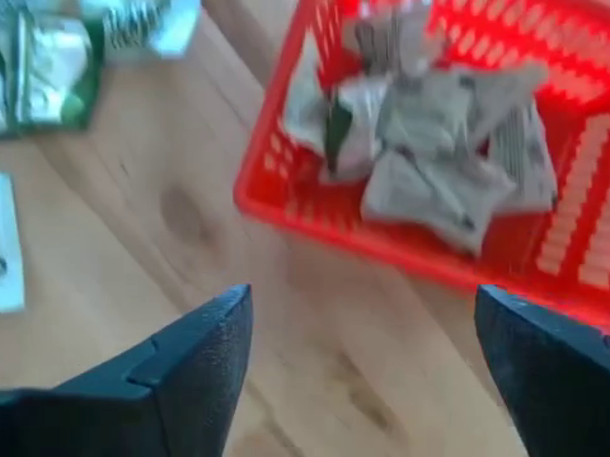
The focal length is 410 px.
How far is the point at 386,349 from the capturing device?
20.3 centimetres

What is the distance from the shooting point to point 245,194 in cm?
14.1

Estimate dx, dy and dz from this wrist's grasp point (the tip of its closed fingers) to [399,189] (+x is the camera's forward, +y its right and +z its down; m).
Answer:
(0.081, 0.027, -0.037)

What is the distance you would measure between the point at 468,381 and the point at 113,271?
0.598 feet

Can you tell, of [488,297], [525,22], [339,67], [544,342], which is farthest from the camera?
[339,67]

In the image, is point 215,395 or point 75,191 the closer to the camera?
point 215,395

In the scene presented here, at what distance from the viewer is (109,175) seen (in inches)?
7.78

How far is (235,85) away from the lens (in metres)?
0.196

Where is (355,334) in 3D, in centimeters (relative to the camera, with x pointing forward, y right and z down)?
(20.3, 2.5, 5.2)

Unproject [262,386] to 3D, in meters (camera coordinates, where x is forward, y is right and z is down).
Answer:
(0.203, -0.021, 0.077)

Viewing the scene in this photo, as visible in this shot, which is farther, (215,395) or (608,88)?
(608,88)

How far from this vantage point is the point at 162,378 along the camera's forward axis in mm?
62

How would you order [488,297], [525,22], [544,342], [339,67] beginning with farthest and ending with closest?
1. [339,67]
2. [525,22]
3. [488,297]
4. [544,342]

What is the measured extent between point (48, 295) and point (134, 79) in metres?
0.108

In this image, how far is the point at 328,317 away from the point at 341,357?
21 mm

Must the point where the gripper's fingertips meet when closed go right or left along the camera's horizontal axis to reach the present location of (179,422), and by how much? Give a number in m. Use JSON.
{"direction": "left", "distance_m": 0.037}

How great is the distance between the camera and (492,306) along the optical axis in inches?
3.70

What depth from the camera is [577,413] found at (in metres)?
0.066

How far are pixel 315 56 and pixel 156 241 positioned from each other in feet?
0.365

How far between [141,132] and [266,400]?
0.141 m

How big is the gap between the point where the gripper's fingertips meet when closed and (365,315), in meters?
0.098

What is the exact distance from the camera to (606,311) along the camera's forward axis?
0.494 feet

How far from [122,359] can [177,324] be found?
15 millimetres

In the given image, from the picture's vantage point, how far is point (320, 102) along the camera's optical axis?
0.547 feet

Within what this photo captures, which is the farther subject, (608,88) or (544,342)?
(608,88)

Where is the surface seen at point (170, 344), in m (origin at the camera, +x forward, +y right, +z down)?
(0.073, -0.023, 0.020)

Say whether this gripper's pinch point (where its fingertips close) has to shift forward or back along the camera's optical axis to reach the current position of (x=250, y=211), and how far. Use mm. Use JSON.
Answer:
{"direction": "forward", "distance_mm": 33}
